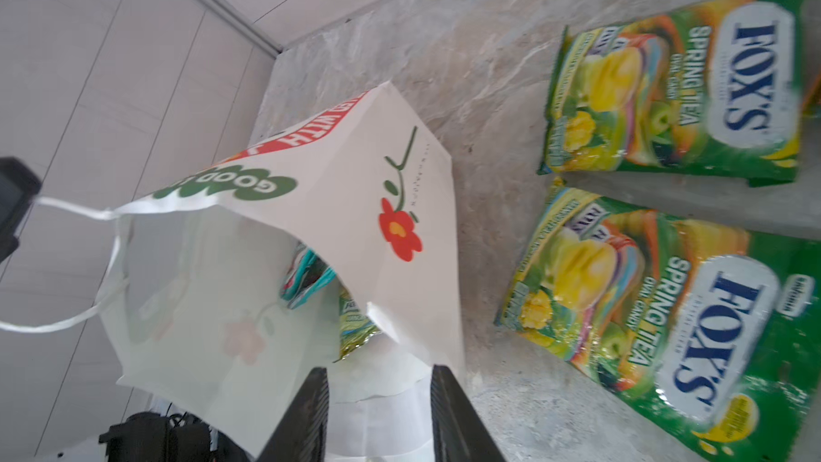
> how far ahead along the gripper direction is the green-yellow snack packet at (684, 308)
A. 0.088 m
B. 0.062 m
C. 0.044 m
A
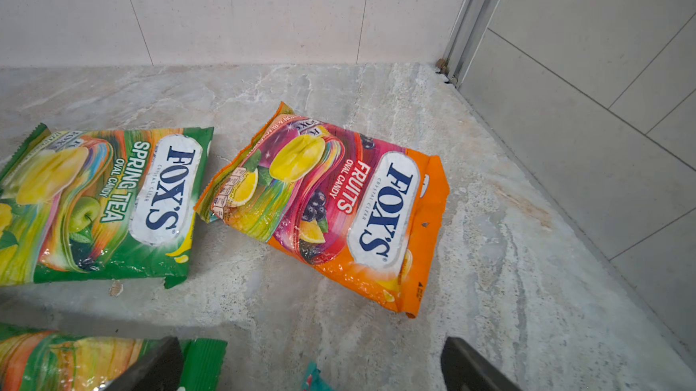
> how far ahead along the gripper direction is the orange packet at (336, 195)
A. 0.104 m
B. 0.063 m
A
